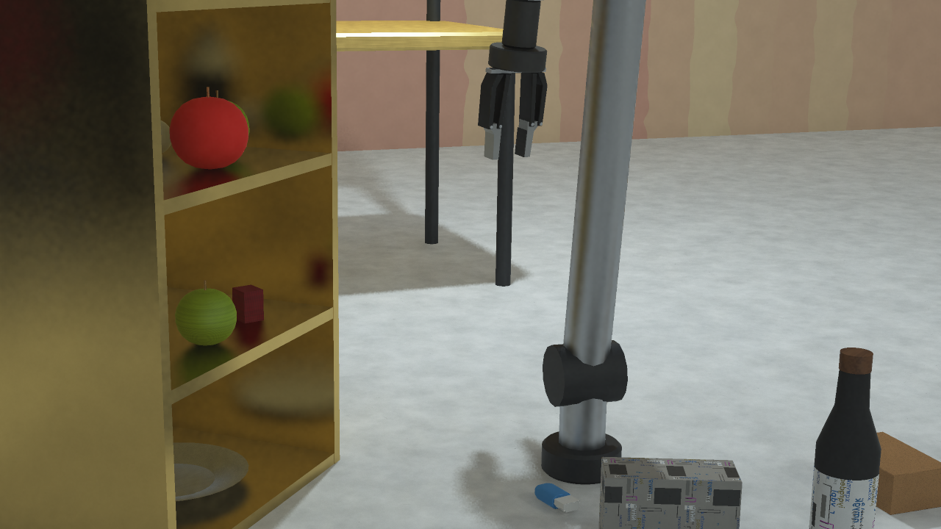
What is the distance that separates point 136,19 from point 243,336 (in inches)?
15.36

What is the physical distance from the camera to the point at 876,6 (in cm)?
463.5

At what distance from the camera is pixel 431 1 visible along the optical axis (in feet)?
8.583

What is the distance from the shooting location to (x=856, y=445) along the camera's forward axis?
1.213 meters

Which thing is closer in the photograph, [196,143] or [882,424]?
[196,143]

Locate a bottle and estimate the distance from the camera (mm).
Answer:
[848,452], 1214 mm

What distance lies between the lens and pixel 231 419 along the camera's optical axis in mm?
1581

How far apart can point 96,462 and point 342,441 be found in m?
0.425

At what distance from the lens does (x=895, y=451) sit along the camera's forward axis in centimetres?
148.0

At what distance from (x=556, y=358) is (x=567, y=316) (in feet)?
0.164

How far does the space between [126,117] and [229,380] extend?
50.6 centimetres

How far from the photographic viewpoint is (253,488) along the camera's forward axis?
1431mm

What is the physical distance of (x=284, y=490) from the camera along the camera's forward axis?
1.429m

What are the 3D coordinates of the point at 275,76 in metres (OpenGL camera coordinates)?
(-0.219, 0.211, -1.462)

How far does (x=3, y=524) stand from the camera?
1.295m

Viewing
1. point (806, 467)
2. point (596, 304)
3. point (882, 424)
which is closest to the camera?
point (596, 304)

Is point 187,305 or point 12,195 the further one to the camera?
point 187,305

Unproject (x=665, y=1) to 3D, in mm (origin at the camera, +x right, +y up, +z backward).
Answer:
(646, 873, -4314)
